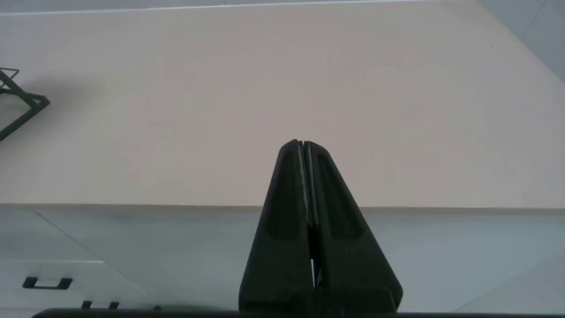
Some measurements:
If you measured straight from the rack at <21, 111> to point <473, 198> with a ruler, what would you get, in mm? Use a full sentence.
Going straight from the rack at <21, 111> to point <473, 198> covers 702 mm.

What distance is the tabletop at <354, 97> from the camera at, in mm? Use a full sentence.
The distance from the camera to the tabletop at <354, 97> is 479 mm.

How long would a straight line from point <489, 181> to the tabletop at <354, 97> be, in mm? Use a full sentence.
The straight-line distance between point <489, 181> and the tabletop at <354, 97> is 226 mm.

